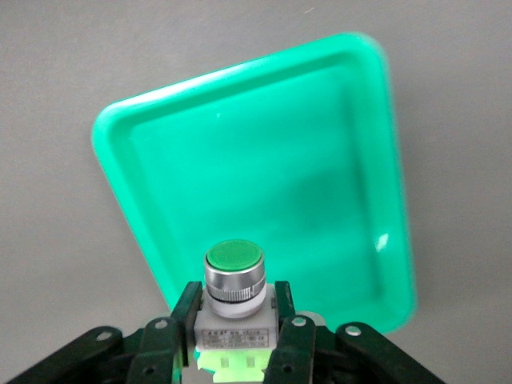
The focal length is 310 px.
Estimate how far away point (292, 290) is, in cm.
37.2
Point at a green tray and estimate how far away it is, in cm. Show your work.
Pixel: (270, 151)
Edge pixels: (126, 217), (400, 177)
Apparent size = √((400 − 126)² + (217 − 177)²) = 277 px
Real size ≈ 26.9 cm
Depth = focal length × real size / apparent size = 310 × 26.9 / 277 = 30.1 cm
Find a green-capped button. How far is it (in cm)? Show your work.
Pixel: (232, 255)
Edge pixels: (206, 256), (260, 256)
Apparent size = 260 − 206 = 54 px
Real size ≈ 2.4 cm
Depth = focal length × real size / apparent size = 310 × 2.4 / 54 = 13.8 cm
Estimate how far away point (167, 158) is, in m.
0.308
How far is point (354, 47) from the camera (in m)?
0.256
